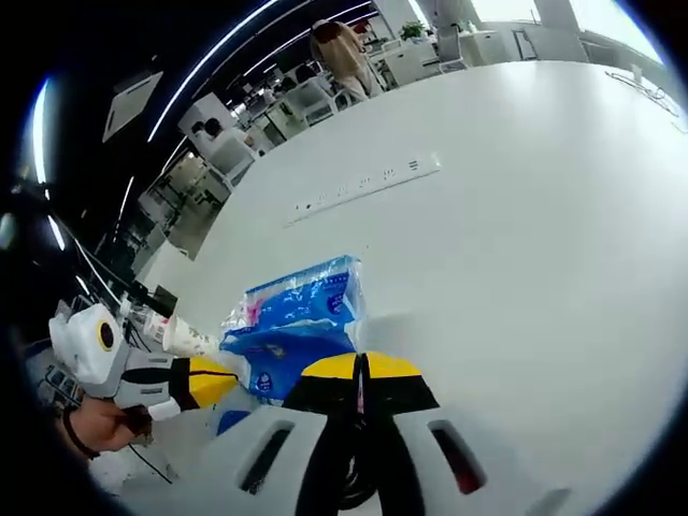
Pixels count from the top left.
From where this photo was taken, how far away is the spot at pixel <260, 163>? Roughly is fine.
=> From the viewpoint of this photo, the spot at pixel <260, 163> is 35 inches away.
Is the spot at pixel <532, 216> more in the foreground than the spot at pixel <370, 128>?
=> yes
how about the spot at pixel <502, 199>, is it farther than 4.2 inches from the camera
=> yes
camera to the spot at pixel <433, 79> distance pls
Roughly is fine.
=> The spot at pixel <433, 79> appears at a camera distance of 24 inches.
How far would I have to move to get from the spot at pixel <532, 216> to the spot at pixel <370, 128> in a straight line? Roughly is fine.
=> The vector from the spot at pixel <532, 216> to the spot at pixel <370, 128> has a length of 18 inches.
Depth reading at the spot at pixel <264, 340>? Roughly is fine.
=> From the viewpoint of this photo, the spot at pixel <264, 340> is 6 inches away.
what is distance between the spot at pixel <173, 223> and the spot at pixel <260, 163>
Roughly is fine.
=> The vector from the spot at pixel <173, 223> to the spot at pixel <260, 163> has a length of 178 inches.
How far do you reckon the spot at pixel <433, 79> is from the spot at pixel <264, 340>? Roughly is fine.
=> The Euclidean distance from the spot at pixel <433, 79> to the spot at pixel <264, 340> measures 35 inches.
